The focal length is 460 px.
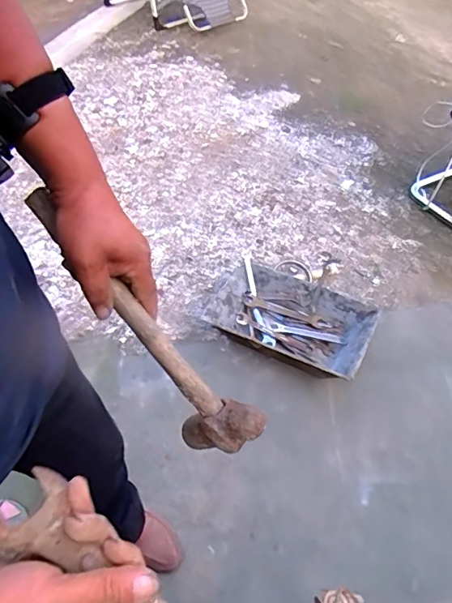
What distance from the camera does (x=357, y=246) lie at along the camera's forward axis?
5.874 ft

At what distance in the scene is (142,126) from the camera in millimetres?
2362

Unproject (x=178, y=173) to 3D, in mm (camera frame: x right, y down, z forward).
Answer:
(-218, -587, 2132)

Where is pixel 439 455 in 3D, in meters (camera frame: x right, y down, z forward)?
(0.540, 0.390, 1.172)

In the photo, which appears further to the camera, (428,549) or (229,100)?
(229,100)

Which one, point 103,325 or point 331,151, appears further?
point 331,151

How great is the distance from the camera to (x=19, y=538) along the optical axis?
0.296 m

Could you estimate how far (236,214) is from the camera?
1.918 metres

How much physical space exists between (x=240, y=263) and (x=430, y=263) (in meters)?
0.706

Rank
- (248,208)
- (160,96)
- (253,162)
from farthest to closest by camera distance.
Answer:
(160,96)
(253,162)
(248,208)

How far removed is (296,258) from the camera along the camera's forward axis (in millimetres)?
1723

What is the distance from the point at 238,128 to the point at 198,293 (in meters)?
1.146

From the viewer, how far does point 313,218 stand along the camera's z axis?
1906 mm

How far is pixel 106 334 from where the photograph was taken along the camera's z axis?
1506 mm

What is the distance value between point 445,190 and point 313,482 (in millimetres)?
1481

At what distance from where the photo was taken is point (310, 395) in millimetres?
1337

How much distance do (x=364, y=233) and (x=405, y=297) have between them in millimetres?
360

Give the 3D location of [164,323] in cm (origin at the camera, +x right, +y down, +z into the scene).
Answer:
(-20.0, 7.3, 151.6)

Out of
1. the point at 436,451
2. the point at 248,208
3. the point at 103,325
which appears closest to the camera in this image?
the point at 436,451

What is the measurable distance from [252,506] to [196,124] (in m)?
1.920

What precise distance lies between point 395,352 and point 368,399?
0.670 ft

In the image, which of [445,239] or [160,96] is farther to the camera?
[160,96]

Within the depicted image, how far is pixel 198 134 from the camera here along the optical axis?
234.5 centimetres
